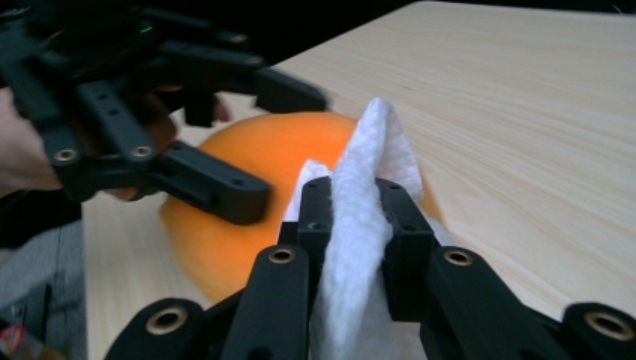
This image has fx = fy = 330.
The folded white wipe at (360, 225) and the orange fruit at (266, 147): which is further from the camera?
the orange fruit

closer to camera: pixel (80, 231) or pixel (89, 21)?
pixel (89, 21)

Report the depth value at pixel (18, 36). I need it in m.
0.135 m

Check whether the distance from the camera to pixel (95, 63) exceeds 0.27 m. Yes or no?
no

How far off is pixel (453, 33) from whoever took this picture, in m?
0.440 m

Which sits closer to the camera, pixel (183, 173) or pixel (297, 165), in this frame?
pixel (183, 173)

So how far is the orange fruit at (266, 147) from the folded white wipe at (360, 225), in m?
0.067 m

